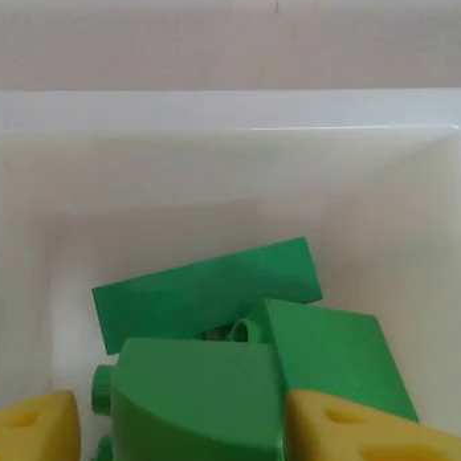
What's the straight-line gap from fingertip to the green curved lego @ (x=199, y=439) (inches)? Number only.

0.4

